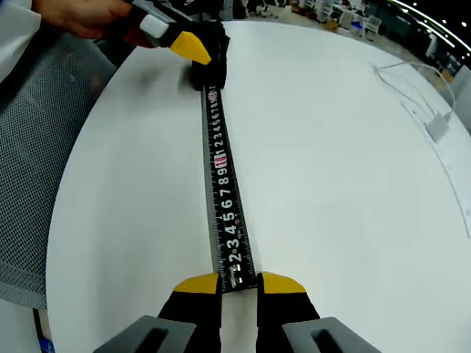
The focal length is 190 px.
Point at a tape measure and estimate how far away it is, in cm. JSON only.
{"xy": [230, 242], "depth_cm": 12.8}
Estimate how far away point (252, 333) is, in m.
0.106
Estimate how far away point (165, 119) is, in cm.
20.1
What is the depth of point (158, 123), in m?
0.197
